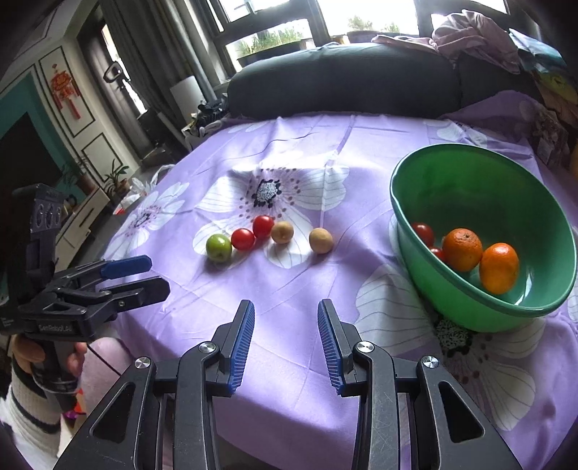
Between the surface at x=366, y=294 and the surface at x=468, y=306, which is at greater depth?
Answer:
the surface at x=366, y=294
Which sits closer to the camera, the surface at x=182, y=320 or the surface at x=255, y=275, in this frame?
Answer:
the surface at x=182, y=320
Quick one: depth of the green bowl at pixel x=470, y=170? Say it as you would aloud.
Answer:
nineteen centimetres
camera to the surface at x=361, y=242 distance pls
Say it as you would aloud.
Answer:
nineteen centimetres
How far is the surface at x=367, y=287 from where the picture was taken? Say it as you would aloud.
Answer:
seventeen centimetres
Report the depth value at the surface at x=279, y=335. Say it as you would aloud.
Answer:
eighteen centimetres
